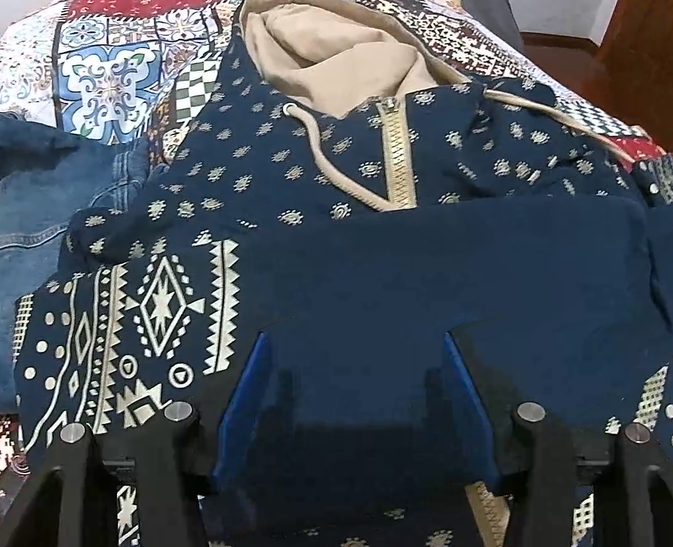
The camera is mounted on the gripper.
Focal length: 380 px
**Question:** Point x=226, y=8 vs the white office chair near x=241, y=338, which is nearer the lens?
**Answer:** white office chair not visible

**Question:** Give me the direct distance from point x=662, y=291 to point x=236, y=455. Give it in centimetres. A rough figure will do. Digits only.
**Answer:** 25

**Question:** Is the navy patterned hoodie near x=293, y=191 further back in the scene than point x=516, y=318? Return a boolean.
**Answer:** true

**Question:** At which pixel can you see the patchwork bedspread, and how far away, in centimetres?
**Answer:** x=126, y=30, 33 centimeters

